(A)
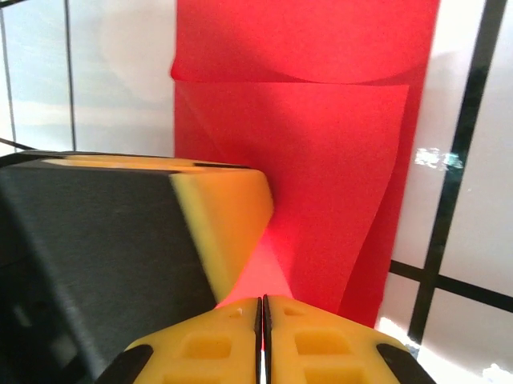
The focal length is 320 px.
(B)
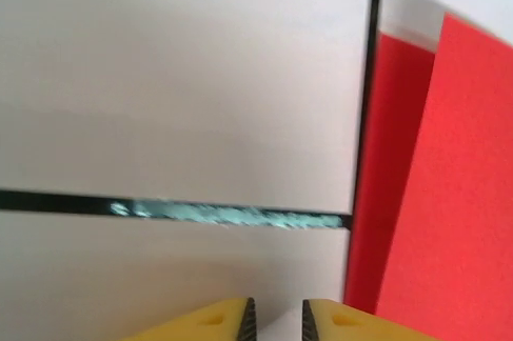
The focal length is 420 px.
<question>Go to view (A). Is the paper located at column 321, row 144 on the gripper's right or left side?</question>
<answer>Right!</answer>
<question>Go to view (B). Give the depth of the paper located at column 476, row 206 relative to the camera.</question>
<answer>Estimated at 0.126m.</answer>
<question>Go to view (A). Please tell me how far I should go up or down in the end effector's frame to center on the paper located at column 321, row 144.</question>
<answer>I'd say 0.043m up.</answer>
